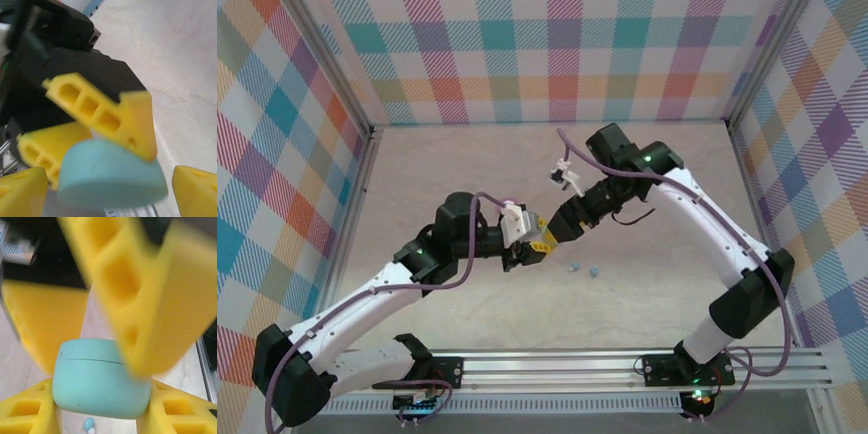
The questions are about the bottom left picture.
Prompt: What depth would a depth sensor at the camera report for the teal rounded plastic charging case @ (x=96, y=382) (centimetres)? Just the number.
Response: 5.9

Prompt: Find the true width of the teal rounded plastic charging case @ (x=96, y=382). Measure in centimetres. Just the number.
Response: 2.5

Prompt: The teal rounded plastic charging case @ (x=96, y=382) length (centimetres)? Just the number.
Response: 3.6

